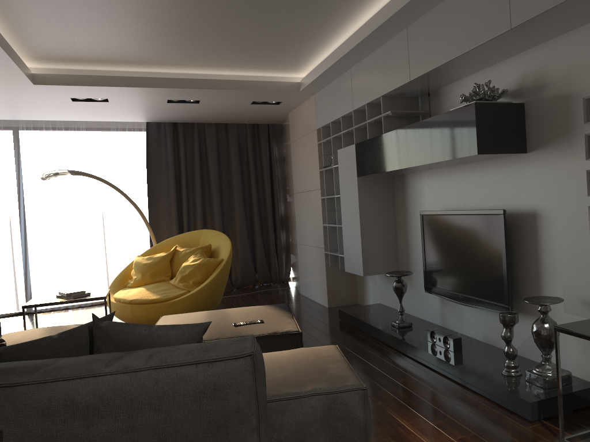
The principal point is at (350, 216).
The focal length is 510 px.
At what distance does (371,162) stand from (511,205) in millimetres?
1506

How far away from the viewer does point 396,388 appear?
10.7 ft

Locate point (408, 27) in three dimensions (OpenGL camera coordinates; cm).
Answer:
(43, 140, -377)

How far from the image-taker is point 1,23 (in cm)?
372

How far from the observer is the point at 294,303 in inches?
250

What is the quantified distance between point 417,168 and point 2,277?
580cm

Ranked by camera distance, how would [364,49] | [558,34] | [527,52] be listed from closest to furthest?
[558,34], [527,52], [364,49]

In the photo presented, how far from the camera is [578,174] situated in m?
2.86

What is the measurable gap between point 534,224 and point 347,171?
7.48 ft

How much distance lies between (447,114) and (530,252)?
1.05 meters

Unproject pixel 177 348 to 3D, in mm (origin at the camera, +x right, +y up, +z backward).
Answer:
(-666, -508, -1942)

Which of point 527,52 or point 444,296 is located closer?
point 527,52

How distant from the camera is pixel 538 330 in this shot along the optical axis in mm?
2869

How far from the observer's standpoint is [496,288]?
11.1 ft

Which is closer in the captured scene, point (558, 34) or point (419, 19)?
point (558, 34)

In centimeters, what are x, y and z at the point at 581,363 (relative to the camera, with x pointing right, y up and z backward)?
(133, -86, -294)

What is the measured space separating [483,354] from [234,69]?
375 centimetres

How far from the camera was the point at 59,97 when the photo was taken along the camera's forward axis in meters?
5.29

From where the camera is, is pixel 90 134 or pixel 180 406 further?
pixel 90 134

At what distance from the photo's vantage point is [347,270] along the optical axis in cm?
529

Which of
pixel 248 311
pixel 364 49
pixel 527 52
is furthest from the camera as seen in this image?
pixel 364 49

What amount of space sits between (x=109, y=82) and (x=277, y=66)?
1.66m

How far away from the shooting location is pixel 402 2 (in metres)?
3.39
